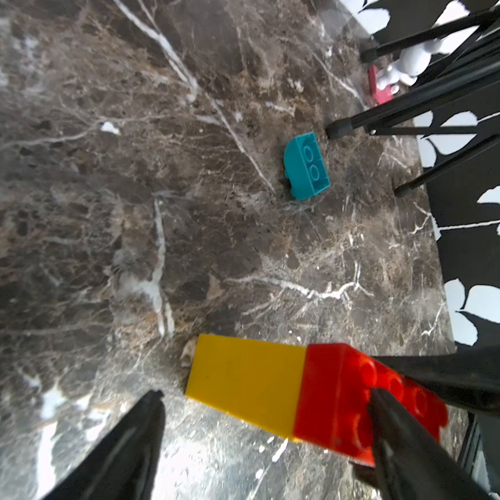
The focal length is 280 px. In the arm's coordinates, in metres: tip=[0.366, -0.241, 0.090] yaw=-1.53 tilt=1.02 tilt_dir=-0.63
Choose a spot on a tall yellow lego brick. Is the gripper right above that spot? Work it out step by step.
Tall yellow lego brick: at (244, 373)
Going straight down, the gripper lands at: (158, 374)
Error right in the picture ≈ 0.020 m
Error up in the picture ≈ 0.002 m
Picture right, in the arm's axes = (cos(yaw), sin(yaw)) = (cos(-1.53), sin(-1.53)) = (0.041, -0.999)
Picture up, in the arm's axes = (-sin(yaw), cos(yaw)) = (0.999, 0.041)
Move = error right × picture right + error up × picture up = 0.020 × (0.041, -0.999) + 0.002 × (0.999, 0.041) = (0.003, -0.020) m
Goal = tip + move = (0.366, -0.241) + (0.003, -0.020) = (0.369, -0.261) m
Length of the move = √(0.003² + (-0.020)²) = 0.02022 m
Lined up (within 0.02 m)? 0.02022 ≥ 0.02, so no
